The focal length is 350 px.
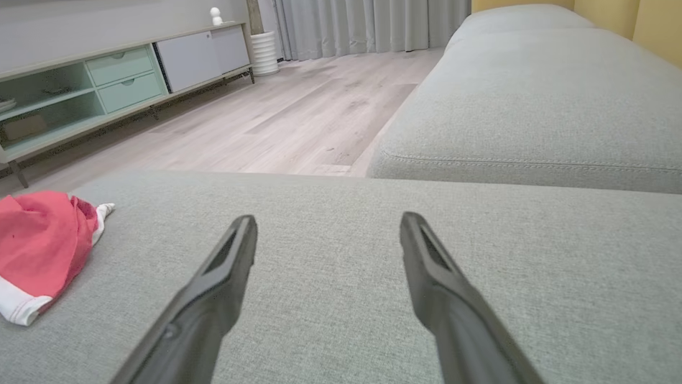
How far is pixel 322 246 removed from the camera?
0.918 ft

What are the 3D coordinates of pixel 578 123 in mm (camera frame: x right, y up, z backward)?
(327, 95, -500)

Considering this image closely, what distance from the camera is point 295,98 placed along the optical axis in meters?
2.353

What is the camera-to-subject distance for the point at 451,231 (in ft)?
0.924

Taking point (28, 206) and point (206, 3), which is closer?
point (28, 206)

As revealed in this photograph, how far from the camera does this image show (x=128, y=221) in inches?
14.31

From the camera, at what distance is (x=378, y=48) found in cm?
355.3

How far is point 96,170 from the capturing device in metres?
1.641

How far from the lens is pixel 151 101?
2.122 m

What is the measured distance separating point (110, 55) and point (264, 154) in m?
1.153

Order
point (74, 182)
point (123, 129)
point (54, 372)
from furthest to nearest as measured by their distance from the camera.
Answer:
point (123, 129), point (74, 182), point (54, 372)

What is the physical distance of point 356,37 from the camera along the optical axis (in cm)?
360.1

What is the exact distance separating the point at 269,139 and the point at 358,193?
1.407 meters

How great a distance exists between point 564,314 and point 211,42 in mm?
2794

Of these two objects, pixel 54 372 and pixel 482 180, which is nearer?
pixel 54 372

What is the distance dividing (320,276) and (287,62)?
392.0 cm

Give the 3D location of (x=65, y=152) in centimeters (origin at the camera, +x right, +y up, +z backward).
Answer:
(-163.0, 23.2, -198.7)
